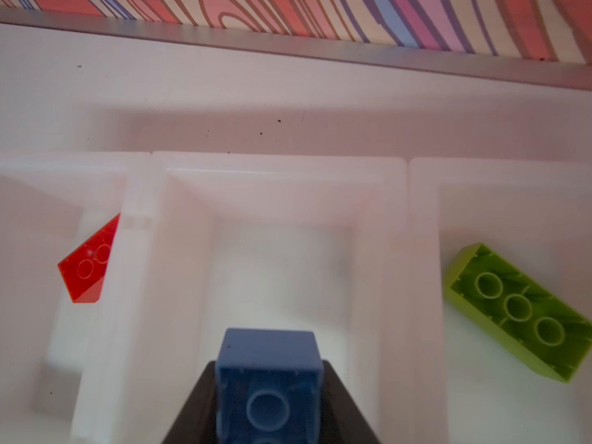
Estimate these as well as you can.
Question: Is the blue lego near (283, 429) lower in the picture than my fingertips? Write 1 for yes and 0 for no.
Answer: 1

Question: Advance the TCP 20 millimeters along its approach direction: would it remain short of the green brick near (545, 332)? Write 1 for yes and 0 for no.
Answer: 1

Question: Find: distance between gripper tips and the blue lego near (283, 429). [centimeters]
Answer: about 1.9 centimeters

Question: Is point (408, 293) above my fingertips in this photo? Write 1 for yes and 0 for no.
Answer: 1

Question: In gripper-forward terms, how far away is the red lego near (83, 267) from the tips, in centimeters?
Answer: about 9.7 centimeters

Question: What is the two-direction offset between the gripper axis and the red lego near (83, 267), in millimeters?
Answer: 124 millimeters to the left and 25 millimeters down

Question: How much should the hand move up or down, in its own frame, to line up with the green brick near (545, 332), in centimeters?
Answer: 2.3 centimeters down

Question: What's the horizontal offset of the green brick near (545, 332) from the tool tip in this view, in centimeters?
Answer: 14.6 centimeters to the right

